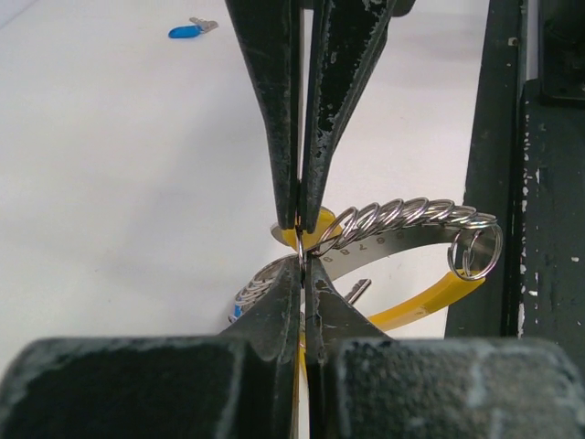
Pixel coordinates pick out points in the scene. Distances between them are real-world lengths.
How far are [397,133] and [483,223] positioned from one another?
0.737ft

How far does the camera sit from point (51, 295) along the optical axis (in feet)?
0.991

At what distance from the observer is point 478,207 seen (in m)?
0.291

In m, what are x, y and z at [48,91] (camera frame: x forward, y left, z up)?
(0.486, 0.293, 0.154)

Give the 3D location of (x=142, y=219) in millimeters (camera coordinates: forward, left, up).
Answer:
(333, 124, 0)

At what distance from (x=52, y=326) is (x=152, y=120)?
22.1 centimetres

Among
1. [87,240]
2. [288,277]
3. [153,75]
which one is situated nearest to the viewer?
[288,277]

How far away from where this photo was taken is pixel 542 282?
0.237 metres

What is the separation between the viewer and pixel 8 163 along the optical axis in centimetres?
41.2

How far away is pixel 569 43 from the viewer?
345 millimetres

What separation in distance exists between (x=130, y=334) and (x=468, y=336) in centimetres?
22.1

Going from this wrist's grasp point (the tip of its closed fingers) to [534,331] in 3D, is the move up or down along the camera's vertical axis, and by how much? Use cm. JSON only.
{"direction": "down", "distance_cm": 4.7}

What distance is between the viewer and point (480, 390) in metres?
0.030

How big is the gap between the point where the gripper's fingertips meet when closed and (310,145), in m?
0.055

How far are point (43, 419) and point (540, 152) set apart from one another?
13.63 inches

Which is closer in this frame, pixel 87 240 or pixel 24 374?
pixel 24 374

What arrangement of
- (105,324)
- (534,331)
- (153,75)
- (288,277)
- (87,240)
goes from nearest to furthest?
1. (288,277)
2. (534,331)
3. (105,324)
4. (87,240)
5. (153,75)

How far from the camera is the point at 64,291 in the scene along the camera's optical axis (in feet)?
0.995

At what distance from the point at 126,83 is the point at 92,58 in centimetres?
9.5

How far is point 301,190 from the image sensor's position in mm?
123

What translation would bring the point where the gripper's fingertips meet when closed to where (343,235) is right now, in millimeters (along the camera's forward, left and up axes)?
(-10, -14, 13)

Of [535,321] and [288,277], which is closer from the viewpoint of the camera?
[288,277]

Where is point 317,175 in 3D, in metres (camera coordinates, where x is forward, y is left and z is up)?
(0.117, -0.008, 0.013)

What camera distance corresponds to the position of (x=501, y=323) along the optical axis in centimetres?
23.9

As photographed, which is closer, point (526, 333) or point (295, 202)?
point (295, 202)

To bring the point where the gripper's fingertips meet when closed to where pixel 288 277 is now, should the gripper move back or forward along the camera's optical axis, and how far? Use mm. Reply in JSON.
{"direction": "back", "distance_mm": 28}

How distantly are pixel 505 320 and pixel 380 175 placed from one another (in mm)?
140
